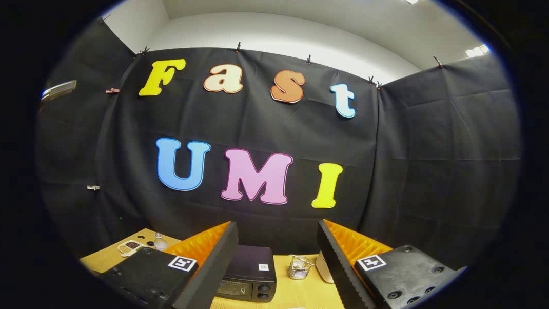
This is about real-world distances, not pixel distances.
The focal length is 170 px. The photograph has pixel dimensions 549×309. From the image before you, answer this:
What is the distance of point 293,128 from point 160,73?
0.99 m

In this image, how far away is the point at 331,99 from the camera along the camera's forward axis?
3.200 ft

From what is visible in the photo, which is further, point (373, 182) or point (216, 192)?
point (373, 182)

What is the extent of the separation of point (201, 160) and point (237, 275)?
64.9 centimetres

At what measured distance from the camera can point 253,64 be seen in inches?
36.04

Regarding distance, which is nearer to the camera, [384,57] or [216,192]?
[216,192]

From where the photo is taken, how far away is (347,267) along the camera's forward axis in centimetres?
6.6

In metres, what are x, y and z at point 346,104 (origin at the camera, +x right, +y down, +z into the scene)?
(0.472, -0.373, 0.989)

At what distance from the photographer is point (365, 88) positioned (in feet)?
3.43

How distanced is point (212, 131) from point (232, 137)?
4.67 inches

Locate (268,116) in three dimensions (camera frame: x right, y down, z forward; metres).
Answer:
(-0.032, -0.235, 0.891)

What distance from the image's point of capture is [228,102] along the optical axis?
0.86 meters

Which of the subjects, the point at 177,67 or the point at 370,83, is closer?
the point at 177,67

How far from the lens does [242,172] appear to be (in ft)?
2.75

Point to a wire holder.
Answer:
(299, 267)

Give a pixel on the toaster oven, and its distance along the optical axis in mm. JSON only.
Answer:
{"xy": [249, 274], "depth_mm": 351}

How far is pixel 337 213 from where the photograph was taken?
904 mm

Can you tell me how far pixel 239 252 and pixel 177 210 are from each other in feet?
1.65

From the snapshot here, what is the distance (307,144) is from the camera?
0.91m
